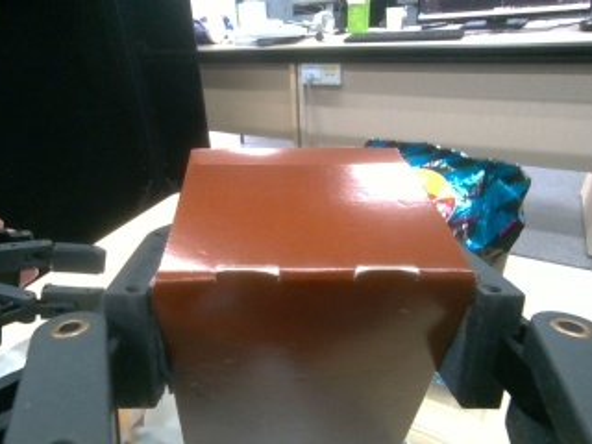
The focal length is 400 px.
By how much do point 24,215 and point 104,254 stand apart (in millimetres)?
1188

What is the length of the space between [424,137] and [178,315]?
1689 mm

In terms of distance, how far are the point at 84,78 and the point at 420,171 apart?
135.6 cm

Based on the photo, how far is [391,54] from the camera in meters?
1.091

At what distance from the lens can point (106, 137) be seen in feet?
4.731

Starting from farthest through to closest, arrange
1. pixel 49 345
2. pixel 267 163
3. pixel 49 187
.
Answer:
pixel 49 187, pixel 267 163, pixel 49 345

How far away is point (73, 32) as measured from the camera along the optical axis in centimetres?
124.8

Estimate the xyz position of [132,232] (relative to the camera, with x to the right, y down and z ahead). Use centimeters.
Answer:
(-26.8, 1.7, 63.5)

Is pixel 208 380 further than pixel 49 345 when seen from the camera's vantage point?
Yes

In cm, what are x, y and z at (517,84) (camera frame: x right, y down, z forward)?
(73.7, -46.3, 142.3)

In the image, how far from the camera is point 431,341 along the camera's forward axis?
80mm

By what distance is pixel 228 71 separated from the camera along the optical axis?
1.827 meters

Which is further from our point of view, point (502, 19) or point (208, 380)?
point (502, 19)

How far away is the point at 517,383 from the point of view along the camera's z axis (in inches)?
2.82

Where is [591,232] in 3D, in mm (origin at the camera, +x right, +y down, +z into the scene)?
(1100, 39, 1615)

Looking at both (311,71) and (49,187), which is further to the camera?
(311,71)

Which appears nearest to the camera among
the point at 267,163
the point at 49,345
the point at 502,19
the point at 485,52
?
the point at 49,345

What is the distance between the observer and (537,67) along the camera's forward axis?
1.379 m

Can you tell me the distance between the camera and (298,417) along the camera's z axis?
93mm

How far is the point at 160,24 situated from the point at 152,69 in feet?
0.522

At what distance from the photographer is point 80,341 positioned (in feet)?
0.197

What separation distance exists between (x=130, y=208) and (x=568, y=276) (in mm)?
1507

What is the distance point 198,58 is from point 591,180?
5.568 ft
